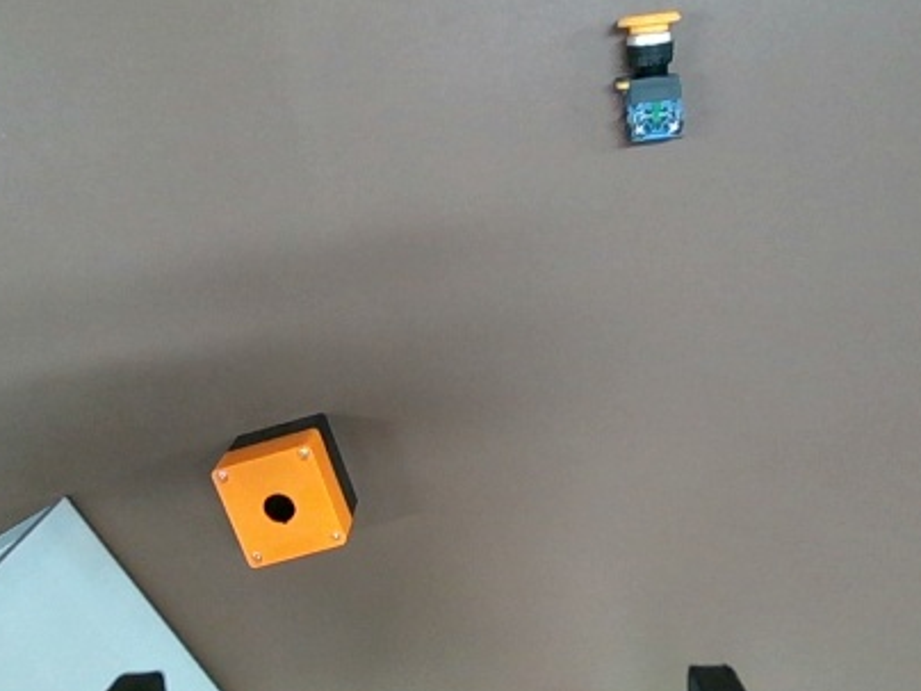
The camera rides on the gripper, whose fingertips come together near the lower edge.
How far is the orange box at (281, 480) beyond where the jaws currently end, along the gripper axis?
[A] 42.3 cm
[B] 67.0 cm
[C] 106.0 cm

[A] 42.3 cm

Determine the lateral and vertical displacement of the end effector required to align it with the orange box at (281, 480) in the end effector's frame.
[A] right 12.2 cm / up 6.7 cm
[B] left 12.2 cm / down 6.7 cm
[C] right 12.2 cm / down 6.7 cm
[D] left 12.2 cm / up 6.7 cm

[B] left 12.2 cm / down 6.7 cm

